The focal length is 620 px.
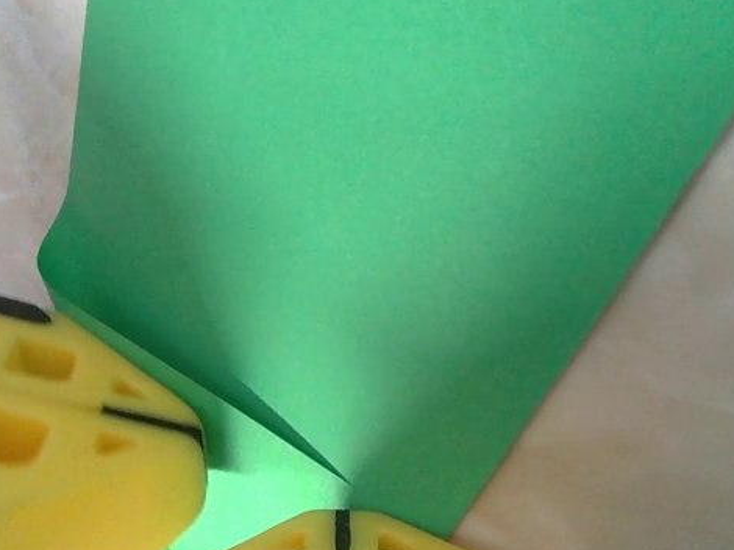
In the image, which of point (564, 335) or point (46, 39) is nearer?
point (564, 335)

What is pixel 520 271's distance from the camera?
68mm

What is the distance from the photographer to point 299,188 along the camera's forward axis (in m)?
0.085

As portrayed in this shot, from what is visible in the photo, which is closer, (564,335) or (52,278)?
(564,335)

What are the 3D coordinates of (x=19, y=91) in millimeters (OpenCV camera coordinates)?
(-70, -37, 123)

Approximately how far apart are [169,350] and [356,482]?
0.042 m

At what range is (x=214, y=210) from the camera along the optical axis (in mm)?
95

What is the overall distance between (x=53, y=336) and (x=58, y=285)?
0.085 feet

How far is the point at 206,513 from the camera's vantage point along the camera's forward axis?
0.115m

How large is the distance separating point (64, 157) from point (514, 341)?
3.71 inches

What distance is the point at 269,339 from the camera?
0.094 m

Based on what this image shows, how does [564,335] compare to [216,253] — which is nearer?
[564,335]

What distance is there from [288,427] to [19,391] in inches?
1.59

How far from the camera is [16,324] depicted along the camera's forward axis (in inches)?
3.97

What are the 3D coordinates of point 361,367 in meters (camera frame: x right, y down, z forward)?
(-0.001, 0.013, 0.085)

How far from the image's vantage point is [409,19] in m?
0.070

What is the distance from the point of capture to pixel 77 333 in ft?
0.348
